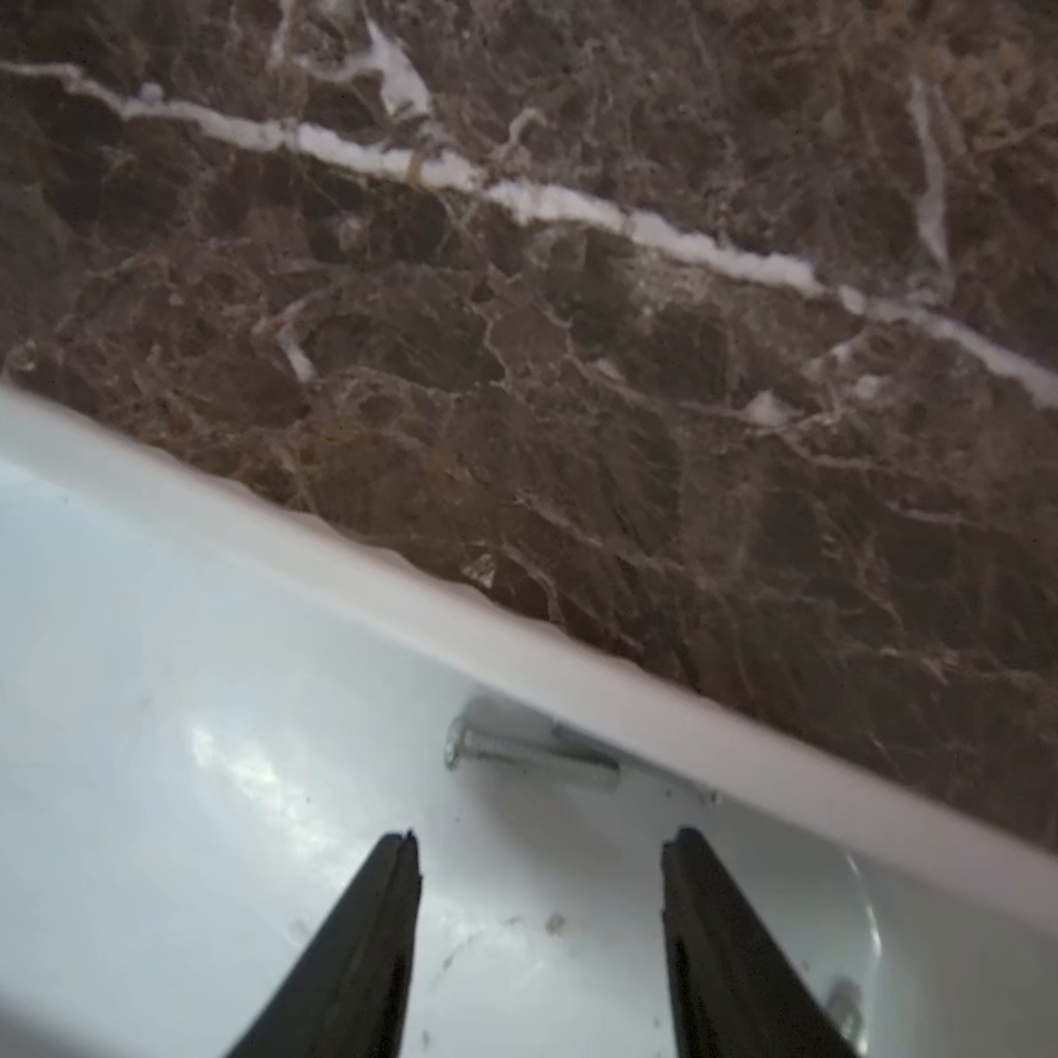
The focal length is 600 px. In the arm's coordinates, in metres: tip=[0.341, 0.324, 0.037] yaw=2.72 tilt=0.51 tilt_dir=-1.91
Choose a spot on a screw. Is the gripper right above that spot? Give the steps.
Screw: at (527, 756)
Spot straight below the gripper: (539, 813)
Error right in the image ≈ -0.002 m
Error up in the image ≈ 0.010 m
Image right, in the arm's axes = (cos(yaw), sin(yaw)) = (cos(2.72), sin(2.72)) = (-0.912, 0.409)
Image up, in the arm's axes = (-sin(yaw), cos(yaw)) = (-0.409, -0.912)
Move = error right × image right + error up × image up = -0.002 × (-0.912, 0.409) + 0.010 × (-0.409, -0.912) = (-0.002, -0.010) m
Target = tip + move = (0.341, 0.324) + (-0.002, -0.010) = (0.339, 0.314) m
Length of the move = √((-0.002)² + (-0.010)²) = 0.010 m
Lined up (within 0.02 m)? 0.010 < 0.02, so yes
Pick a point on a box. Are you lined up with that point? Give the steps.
Box: at (11, 688)
Spot straight below the gripper: (539, 813)
Error right in the image ≈ -0.108 m
Error up in the image ≈ 0.021 m
Image right, in the arm's axes = (cos(yaw), sin(yaw)) = (cos(2.72), sin(2.72)) = (-0.912, 0.409)
Image up, in the arm's axes = (-sin(yaw), cos(yaw)) = (-0.409, -0.912)
Move = error right × image right + error up × image up = -0.108 × (-0.912, 0.409) + 0.021 × (-0.409, -0.912) = (0.090, -0.063) m
Target = tip + move = (0.341, 0.324) + (0.090, -0.063) = (0.431, 0.261) m
Length of the move = √(0.090² + (-0.063)²) = 0.110 m
Lined up (within 0.02 m)? 0.110 ≥ 0.02, so no
